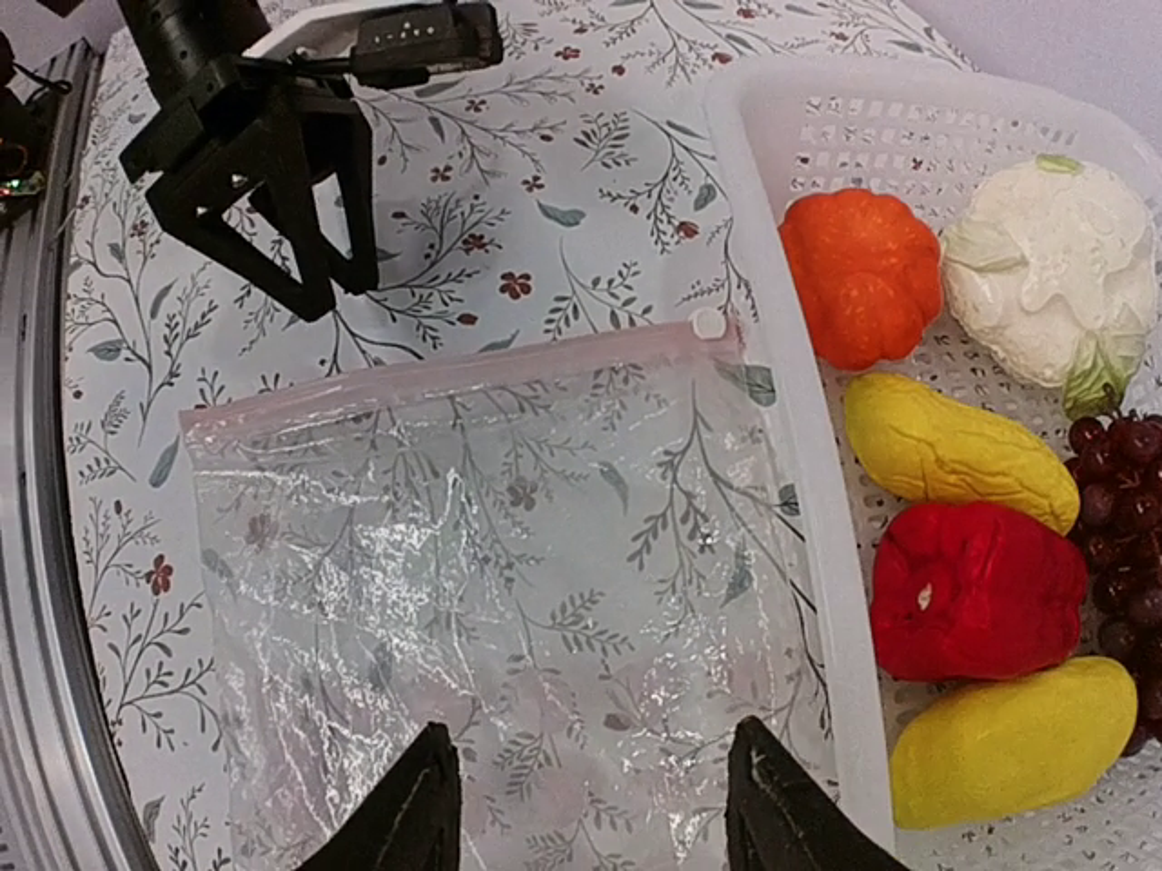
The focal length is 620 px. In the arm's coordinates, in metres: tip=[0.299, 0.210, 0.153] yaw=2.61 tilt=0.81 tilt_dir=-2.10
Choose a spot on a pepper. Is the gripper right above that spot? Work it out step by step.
Pepper: at (977, 588)
Where the gripper would land: (591, 699)
Error right in the image ≈ 0.127 m
Error up in the image ≈ 0.026 m
Image right, in the arm's axes = (cos(yaw), sin(yaw)) = (cos(2.61), sin(2.61)) = (-0.862, 0.507)
Image up, in the arm's axes = (-sin(yaw), cos(yaw)) = (-0.507, -0.862)
Move = error right × image right + error up × image up = 0.127 × (-0.862, 0.507) + 0.026 × (-0.507, -0.862) = (-0.123, 0.042) m
Target = tip + move = (0.299, 0.210) + (-0.123, 0.042) = (0.176, 0.252) m
Distance to move = √((-0.123)² + 0.042²) = 0.130 m
Lined up (within 0.02 m)? 0.130 ≥ 0.02, so no
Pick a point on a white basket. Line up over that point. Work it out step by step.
White basket: at (914, 131)
Where the gripper would land: (591, 699)
Error right in the image ≈ 0.152 m
Error up in the image ≈ 0.224 m
Image right, in the arm's axes = (cos(yaw), sin(yaw)) = (cos(2.61), sin(2.61)) = (-0.862, 0.507)
Image up, in the arm's axes = (-sin(yaw), cos(yaw)) = (-0.507, -0.862)
Move = error right × image right + error up × image up = 0.152 × (-0.862, 0.507) + 0.224 × (-0.507, -0.862) = (-0.245, -0.116) m
Target = tip + move = (0.299, 0.210) + (-0.245, -0.116) = (0.054, 0.094) m
Distance to move = √((-0.245)² + (-0.116)²) = 0.271 m
Already lined up (within 0.02 m)? 0.271 ≥ 0.02, so no
